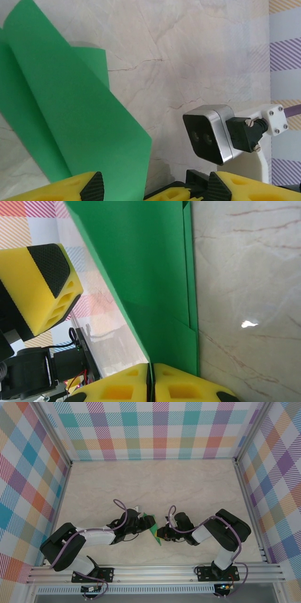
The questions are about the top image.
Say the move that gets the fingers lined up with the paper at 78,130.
4.2 cm left / 1.1 cm up
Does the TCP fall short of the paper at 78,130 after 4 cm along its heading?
no
